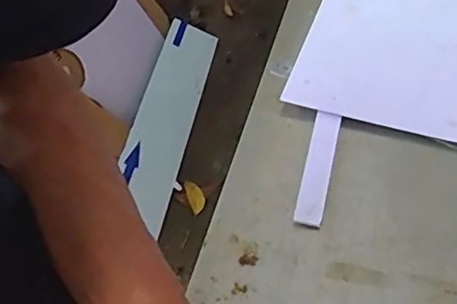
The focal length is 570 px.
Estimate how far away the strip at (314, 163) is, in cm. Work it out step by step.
Endpoints: (328, 113), (306, 226)
Physical size ≈ 12.3 cm
Size in pixels = √((328 - 306)² + (226 - 113)²) = 115 px
Distance from the camera = focal length × physical size / size in pixels = 570 × 12.3 / 115 = 61.0 cm
